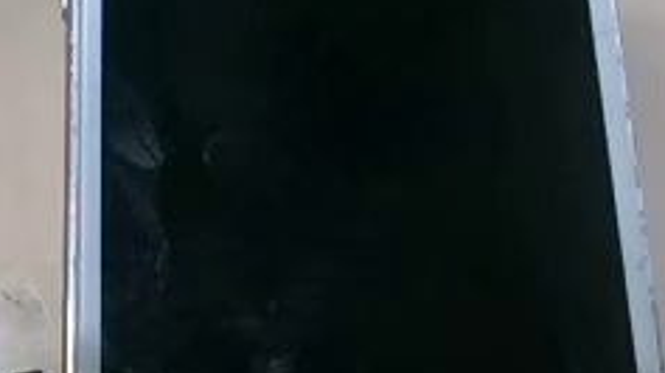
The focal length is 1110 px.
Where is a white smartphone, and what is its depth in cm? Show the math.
Pixel: (335, 265)
Endpoints: (69, 265), (643, 232)
Size in the image = sqrt((643 - 69)^2 + (265 - 232)^2) = 575 px
True size: about 5.5 cm
Depth = focal length * true size / size in the image = 1110 * 5.5 / 575 = 10.6 cm
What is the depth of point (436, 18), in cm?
11.1
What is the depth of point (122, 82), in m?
0.106
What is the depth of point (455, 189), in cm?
10.6
